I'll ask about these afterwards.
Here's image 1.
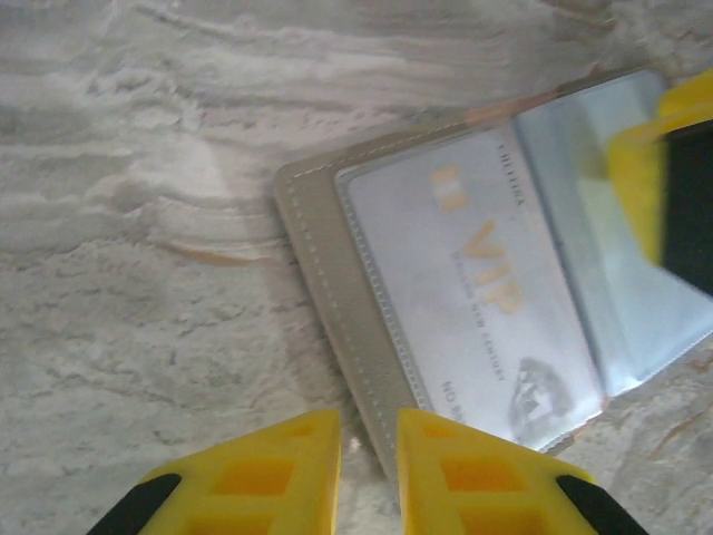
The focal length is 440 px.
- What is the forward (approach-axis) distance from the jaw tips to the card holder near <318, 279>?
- around 3.3 cm
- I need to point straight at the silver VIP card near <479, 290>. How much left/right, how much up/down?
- right: 3.2 cm, then up: 1.3 cm
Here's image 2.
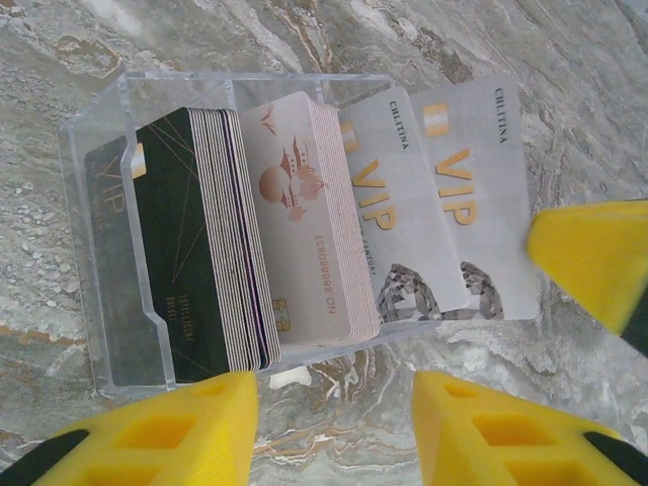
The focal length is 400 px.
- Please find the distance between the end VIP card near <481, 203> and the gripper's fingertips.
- around 9.0 cm
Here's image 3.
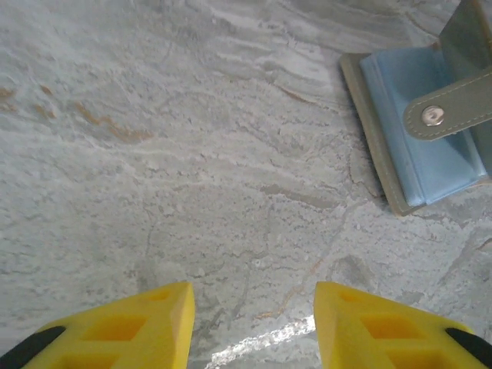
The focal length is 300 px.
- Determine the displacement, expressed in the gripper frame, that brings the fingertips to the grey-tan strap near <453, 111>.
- right: 9.6 cm, then up: 4.2 cm, then forward: 7.6 cm
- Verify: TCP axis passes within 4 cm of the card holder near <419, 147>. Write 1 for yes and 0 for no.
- 0
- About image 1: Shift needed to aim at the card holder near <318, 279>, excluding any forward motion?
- left: 1.3 cm, then up: 2.0 cm
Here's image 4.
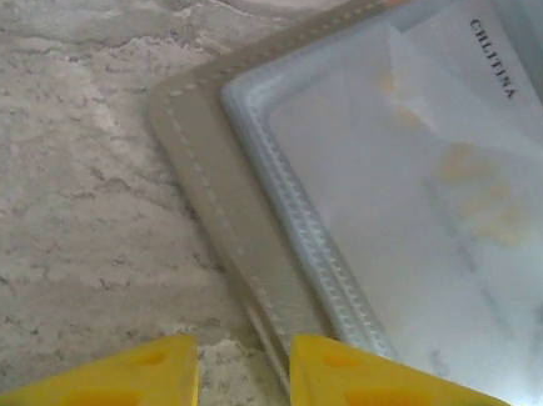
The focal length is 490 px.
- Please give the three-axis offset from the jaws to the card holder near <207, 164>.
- left: 0.7 cm, then up: 3.1 cm, then forward: 2.2 cm
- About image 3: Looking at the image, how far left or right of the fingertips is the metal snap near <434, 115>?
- right: 8.7 cm
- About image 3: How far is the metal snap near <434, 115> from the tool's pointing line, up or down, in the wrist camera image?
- up: 4.0 cm
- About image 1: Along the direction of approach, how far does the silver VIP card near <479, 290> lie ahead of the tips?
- around 4.1 cm
